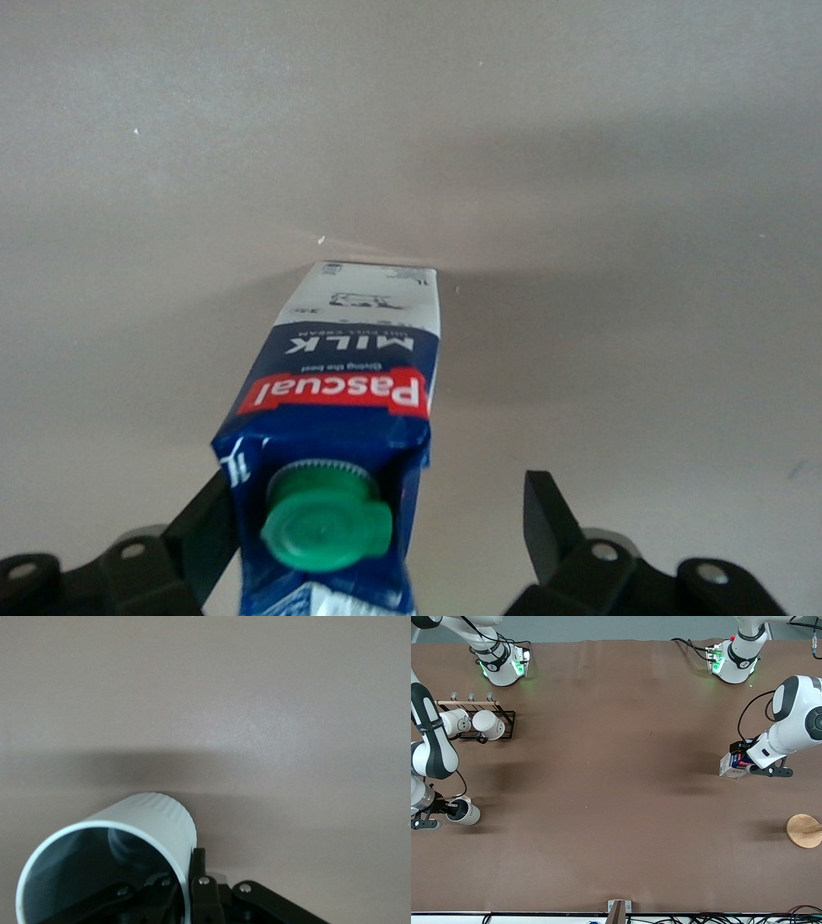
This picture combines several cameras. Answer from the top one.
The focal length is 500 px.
Q: How much should the hand move in the plane at right angles to the fingers to point right at the blue-white milk carton near column 344, row 425 (cm)? Leave out the unit. Use signs: + is left and down.
A: +1.0, -3.2
